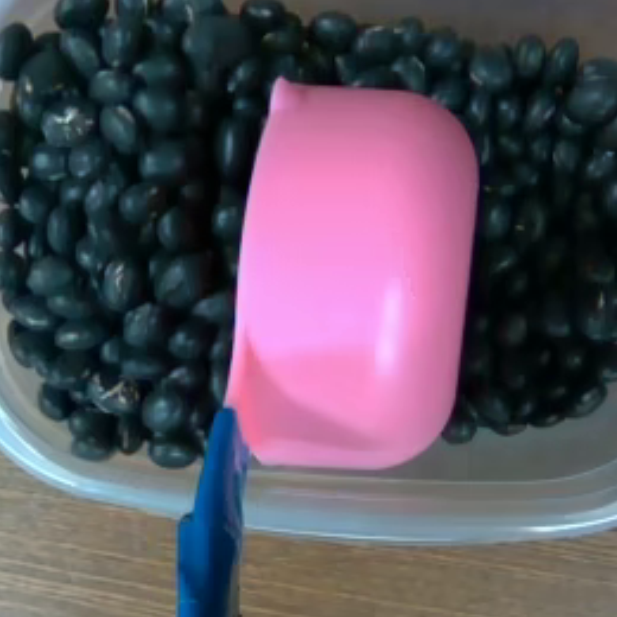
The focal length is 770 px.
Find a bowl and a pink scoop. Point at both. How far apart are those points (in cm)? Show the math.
Bowl: at (589, 466), depth: about 15.2 cm
Pink scoop: at (361, 183), depth: about 12.5 cm
Gap across the image: about 6.9 cm
Depth gap = 15.2 - 12.5 = 2.7 cm
Straight-line distance = sqrt(gap across the image^2 + depth gap^2) = sqrt(6.9^2 + 2.7^2) = 7.4 cm
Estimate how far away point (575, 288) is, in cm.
17.2
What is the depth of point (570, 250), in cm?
17.3
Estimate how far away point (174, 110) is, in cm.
15.0
